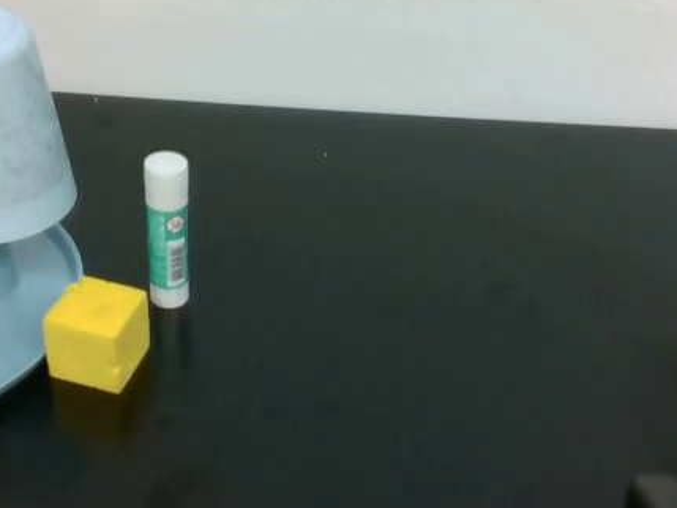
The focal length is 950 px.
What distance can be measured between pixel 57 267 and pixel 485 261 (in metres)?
0.202

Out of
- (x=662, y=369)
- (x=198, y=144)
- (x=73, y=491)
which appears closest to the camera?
(x=73, y=491)

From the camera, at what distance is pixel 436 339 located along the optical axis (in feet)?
1.379

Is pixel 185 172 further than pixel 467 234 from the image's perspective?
No

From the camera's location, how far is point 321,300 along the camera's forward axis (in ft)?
1.419

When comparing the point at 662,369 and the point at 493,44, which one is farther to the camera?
the point at 493,44

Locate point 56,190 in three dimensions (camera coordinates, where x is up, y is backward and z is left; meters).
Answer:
(0.025, -0.366, 0.109)

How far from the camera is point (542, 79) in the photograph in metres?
0.567

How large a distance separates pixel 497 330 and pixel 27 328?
204 mm

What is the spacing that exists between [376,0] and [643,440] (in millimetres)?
283

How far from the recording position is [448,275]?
0.455 meters

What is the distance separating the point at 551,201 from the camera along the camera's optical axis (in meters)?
0.512

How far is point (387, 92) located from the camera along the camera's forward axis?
573mm

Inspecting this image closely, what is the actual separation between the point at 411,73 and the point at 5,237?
286mm

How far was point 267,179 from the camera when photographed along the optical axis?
19.82 inches

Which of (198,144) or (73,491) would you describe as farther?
(198,144)

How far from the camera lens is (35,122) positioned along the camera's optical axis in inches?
13.69

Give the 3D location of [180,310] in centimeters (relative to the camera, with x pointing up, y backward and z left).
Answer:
(-2.5, -41.9, 7.0)

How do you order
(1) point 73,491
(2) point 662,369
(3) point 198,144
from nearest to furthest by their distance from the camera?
(1) point 73,491, (2) point 662,369, (3) point 198,144

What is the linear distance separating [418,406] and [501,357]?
0.162ft

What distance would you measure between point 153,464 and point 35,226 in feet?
0.333

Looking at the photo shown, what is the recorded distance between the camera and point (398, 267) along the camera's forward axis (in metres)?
0.456

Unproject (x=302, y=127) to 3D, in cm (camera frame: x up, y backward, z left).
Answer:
(7.3, -54.7, 2.1)
